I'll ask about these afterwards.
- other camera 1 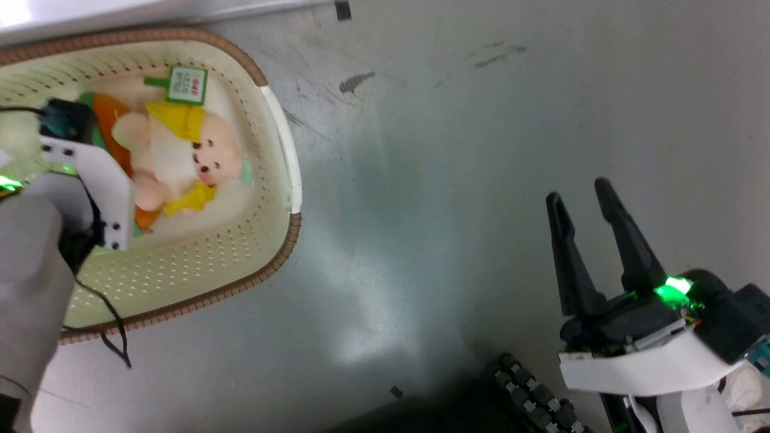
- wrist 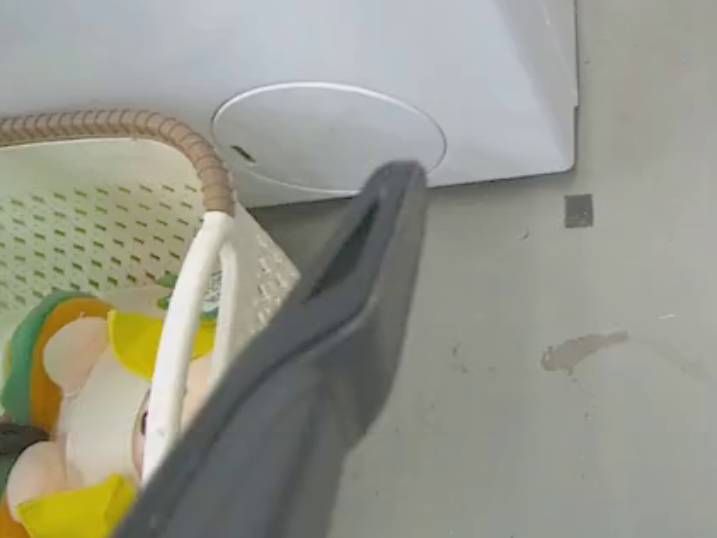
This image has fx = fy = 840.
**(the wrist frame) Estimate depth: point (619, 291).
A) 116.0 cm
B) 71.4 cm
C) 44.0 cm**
C

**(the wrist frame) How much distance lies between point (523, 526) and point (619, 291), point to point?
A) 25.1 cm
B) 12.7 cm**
B

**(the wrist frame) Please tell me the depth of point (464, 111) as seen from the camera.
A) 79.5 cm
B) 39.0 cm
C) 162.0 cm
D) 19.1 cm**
B

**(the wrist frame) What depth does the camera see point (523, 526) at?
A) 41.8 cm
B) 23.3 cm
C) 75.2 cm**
A

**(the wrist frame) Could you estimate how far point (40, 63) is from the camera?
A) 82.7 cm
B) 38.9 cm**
B

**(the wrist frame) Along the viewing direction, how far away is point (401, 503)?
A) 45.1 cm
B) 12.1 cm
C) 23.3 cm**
A

